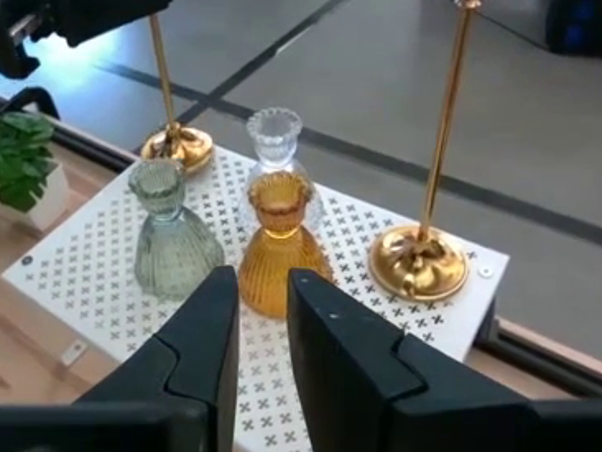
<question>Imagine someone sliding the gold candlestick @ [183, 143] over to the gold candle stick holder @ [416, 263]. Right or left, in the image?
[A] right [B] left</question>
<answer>A</answer>
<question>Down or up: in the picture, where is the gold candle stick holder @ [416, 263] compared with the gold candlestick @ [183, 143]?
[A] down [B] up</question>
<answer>A</answer>
